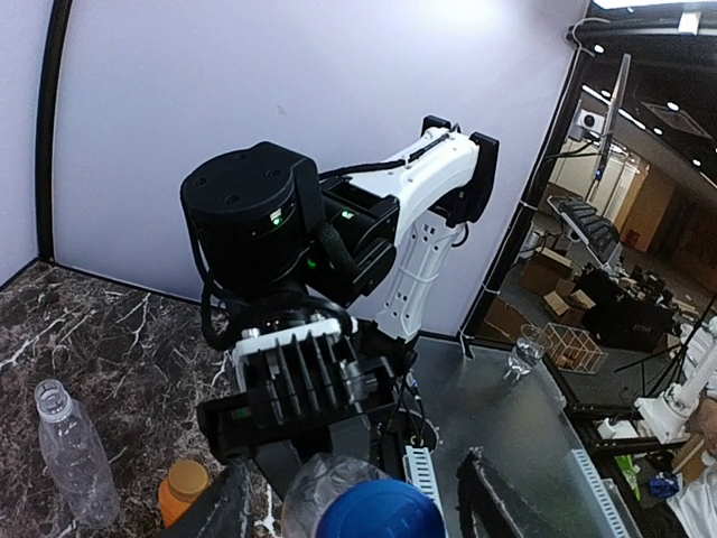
- Depth reading at pixel (208,195)?
A: 68.4 cm
B: 17.7 cm
C: 34.8 cm
- B
- Between pixel (336,159) and pixel (640,176), how far is it?
A: 330.4 cm
B: 494.2 cm
- B
- Estimate the distance between the camera and pixel (336,159).
A: 35.0 cm
B: 68.2 cm
- B
- Need the closer of pixel (295,202) and pixel (640,176) to the camera.
A: pixel (640,176)
B: pixel (295,202)
- B
- Give me the range from the camera to pixel (419,249).
A: 75.2 cm
B: 113.7 cm
C: 49.8 cm
- C
- Determine the distance from pixel (400,339) to pixel (433,439).
A: 19.2 cm
B: 37.2 cm
- A
- Along the viewing direction, how far away is pixel (400,339)?
A: 31.7 cm
B: 54.7 cm
- B
